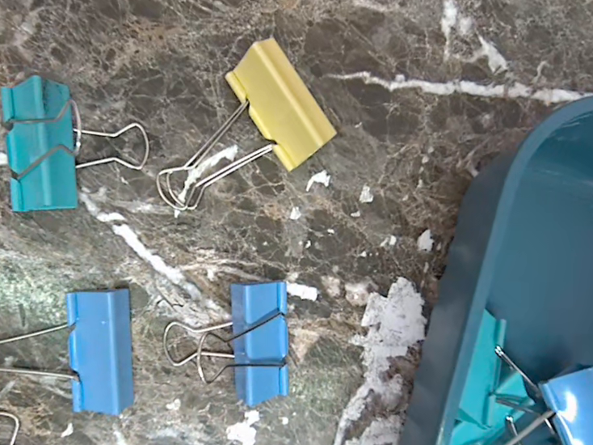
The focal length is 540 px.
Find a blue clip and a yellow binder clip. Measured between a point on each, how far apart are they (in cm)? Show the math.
Blue clip: at (591, 435), depth ≈ 26.2 cm
Yellow binder clip: at (290, 119), depth ≈ 24.3 cm
Gap in the image plane ≈ 20.0 cm
Depth gap = 26.2 − 24.3 = 1.9 cm
Total distance = √(gap in the image plane² + depth gap²) = √(20.0² + 1.9²) = 20.1 cm
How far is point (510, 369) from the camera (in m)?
0.265
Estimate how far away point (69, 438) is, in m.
0.252
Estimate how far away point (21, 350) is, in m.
0.248
